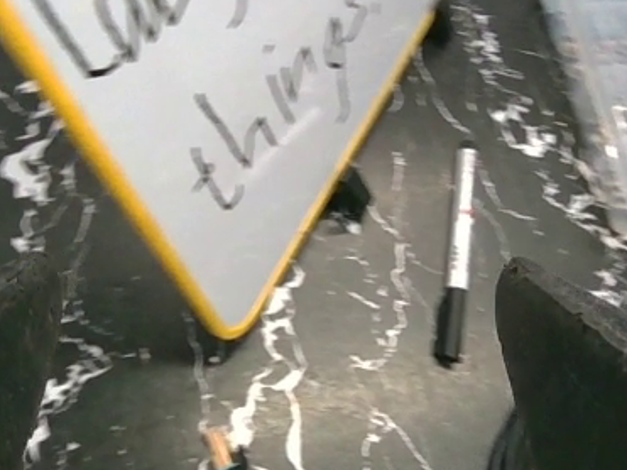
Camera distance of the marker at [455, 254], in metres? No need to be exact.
0.43m
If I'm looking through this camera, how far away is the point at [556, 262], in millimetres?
442mm
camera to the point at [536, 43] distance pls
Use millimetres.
508mm
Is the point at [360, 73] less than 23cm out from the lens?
no
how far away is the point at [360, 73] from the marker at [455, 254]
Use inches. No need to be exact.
5in
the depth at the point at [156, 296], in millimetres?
403mm
